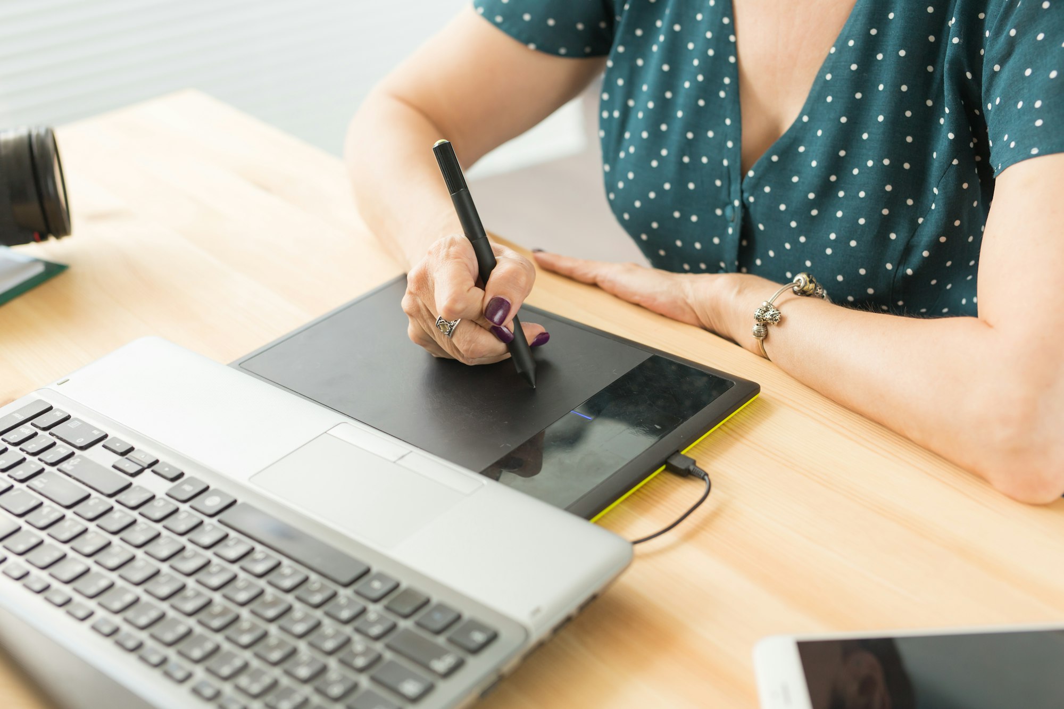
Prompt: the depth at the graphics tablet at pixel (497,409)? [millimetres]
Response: Its depth is about 667 mm.

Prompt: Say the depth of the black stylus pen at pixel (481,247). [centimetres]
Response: I'd estimate 71.0 cm.

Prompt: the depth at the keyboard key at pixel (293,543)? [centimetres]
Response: Estimated at 55.9 cm.

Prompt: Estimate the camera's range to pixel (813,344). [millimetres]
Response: Approximately 693 mm.

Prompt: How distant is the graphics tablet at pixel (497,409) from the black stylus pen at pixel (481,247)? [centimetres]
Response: About 9.7 cm.

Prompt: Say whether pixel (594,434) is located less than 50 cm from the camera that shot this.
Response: no

